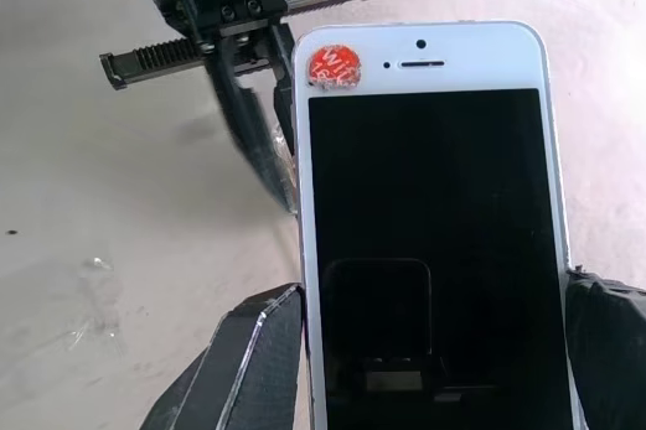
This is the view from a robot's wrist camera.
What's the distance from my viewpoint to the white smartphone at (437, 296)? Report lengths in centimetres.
9.9 centimetres or so.
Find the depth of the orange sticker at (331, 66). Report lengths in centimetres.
That's 11.0 centimetres.
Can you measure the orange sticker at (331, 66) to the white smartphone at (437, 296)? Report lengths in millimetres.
Roughly 57 millimetres.
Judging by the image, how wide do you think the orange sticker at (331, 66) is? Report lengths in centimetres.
My estimate is 1.2 centimetres.
